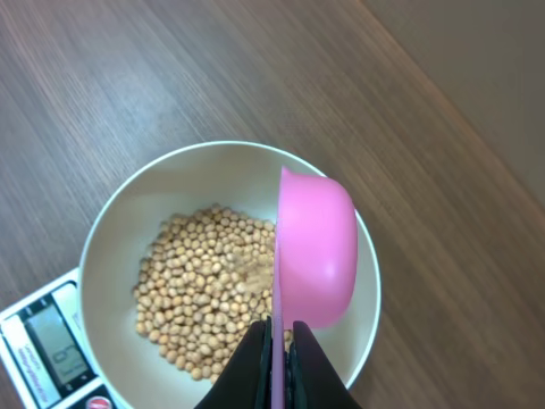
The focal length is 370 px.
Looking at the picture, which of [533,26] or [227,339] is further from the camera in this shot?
[533,26]

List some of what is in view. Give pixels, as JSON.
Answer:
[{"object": "tipped pink scoop", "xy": [316, 245]}]

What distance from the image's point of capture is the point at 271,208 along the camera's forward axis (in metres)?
0.275

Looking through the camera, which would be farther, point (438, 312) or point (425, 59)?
point (425, 59)

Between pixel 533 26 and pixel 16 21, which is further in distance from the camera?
pixel 16 21

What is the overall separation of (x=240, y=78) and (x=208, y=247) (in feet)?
0.647

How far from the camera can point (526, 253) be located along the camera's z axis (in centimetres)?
37.0

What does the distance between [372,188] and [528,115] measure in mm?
175

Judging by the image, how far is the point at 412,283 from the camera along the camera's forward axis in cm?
33.5

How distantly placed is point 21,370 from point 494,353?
1.236 feet

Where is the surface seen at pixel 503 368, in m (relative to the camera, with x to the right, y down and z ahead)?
(0.207, 0.147, 0.323)

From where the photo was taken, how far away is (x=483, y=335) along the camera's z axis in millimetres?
330

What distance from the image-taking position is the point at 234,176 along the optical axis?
0.256 meters

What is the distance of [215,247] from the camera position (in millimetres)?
264

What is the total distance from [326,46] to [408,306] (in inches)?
11.55

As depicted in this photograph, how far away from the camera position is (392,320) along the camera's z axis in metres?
0.319

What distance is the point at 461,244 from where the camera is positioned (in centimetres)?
35.9

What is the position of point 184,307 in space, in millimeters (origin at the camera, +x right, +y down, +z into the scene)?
(-58, 68, 245)
